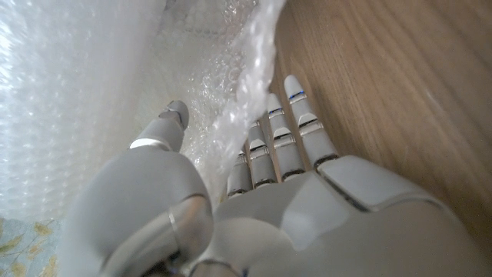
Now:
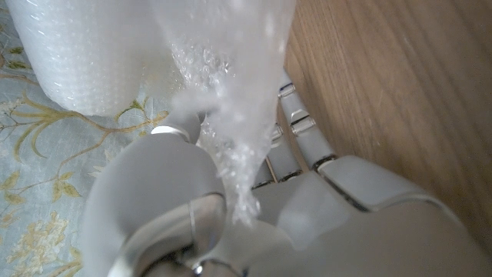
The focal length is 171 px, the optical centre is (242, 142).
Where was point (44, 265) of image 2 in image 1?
out of view
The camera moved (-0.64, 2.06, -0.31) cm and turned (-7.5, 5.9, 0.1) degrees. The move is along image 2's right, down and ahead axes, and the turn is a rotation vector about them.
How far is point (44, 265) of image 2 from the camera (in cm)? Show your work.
In image 1: out of view, so can't triangulate
Depth ≈ 29.1 cm
